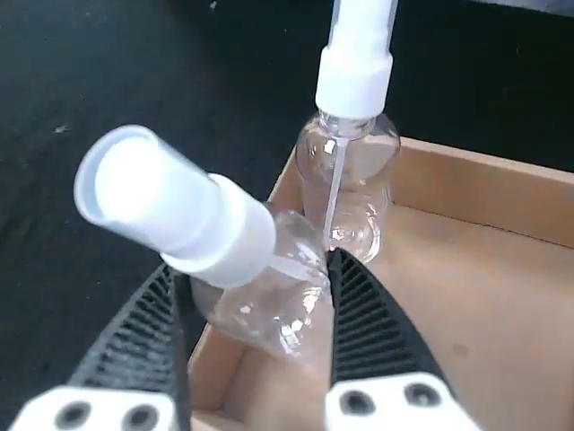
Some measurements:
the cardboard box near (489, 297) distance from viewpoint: 205 millimetres.
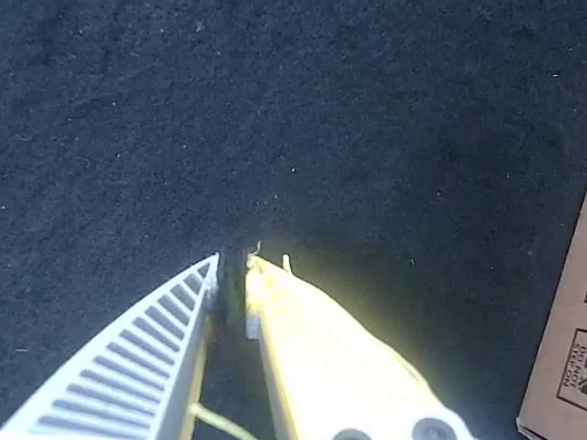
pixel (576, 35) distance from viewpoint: 185 millimetres.
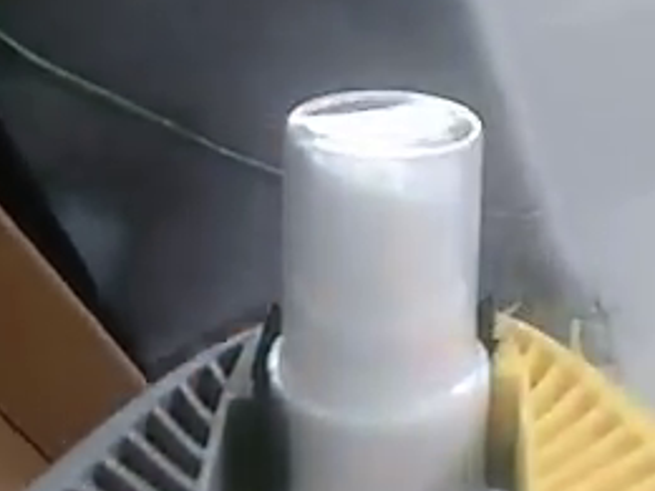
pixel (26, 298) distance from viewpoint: 391 millimetres.
